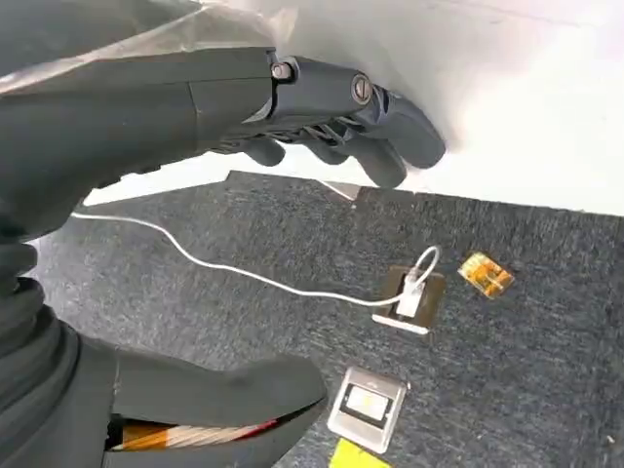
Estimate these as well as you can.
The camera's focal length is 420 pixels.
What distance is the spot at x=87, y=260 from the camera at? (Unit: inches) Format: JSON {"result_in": 54.1}
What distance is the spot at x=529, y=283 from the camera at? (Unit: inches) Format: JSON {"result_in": 26.5}
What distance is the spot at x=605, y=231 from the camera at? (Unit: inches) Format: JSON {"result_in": 25.9}
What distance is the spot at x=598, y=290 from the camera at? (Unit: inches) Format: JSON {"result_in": 24.4}
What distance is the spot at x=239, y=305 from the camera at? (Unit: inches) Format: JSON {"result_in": 37.5}
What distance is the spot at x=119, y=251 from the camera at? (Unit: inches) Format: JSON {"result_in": 51.7}
